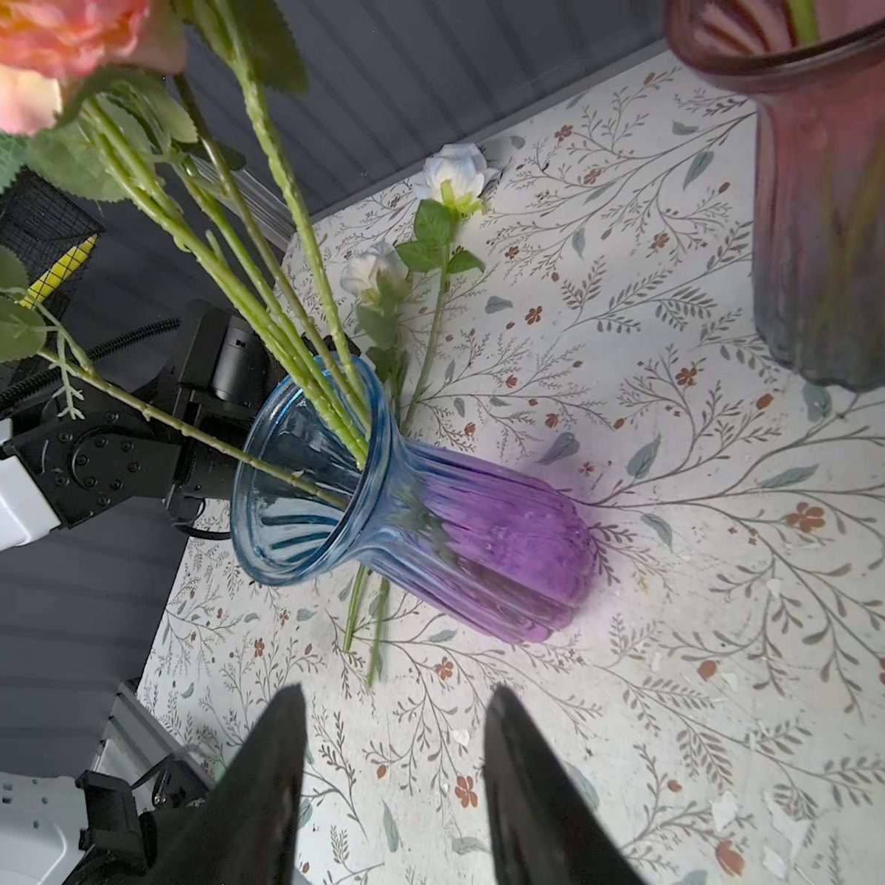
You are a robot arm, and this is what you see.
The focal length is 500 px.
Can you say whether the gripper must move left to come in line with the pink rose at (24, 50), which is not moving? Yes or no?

yes

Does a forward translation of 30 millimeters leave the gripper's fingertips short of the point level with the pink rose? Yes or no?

yes

